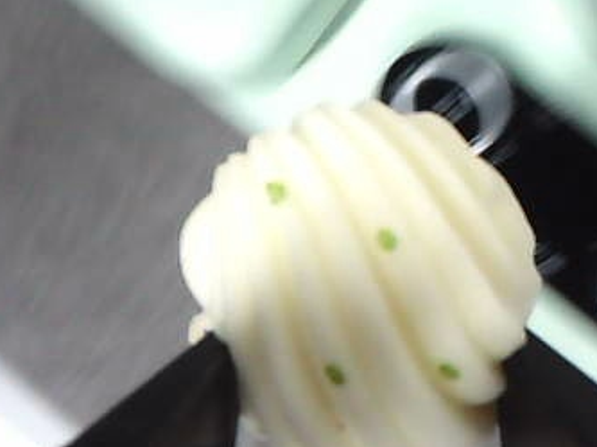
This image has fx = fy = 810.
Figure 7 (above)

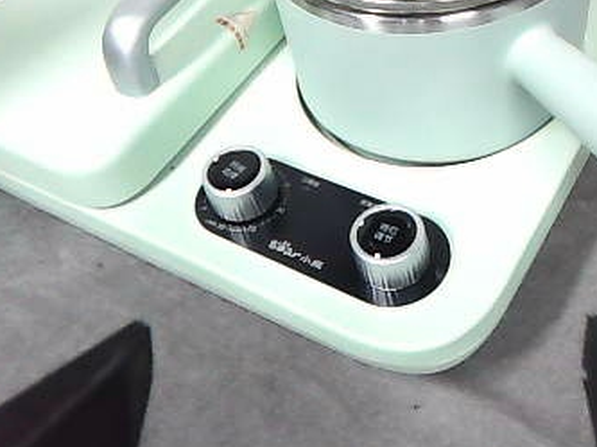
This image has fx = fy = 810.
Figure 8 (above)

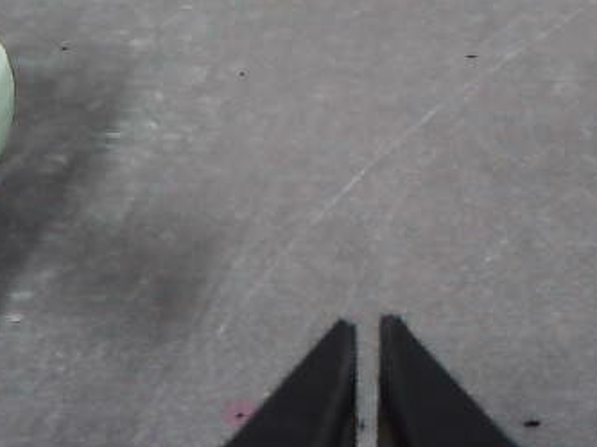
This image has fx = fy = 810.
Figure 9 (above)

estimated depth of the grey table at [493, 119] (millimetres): 385
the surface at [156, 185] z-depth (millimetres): 350
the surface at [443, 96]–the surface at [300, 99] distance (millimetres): 73
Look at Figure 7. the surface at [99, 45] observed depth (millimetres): 338
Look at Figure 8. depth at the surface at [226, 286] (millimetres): 382
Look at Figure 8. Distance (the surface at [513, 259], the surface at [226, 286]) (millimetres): 131
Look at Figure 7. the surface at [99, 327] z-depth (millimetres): 345
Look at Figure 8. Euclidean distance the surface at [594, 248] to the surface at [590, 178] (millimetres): 46
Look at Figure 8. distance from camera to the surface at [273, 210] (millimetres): 388
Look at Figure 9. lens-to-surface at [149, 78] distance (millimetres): 424
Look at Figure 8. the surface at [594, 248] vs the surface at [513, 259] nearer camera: surface at [513, 259]
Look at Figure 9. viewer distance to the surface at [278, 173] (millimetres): 355
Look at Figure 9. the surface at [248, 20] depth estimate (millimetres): 475
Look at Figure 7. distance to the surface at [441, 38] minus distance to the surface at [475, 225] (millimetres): 150
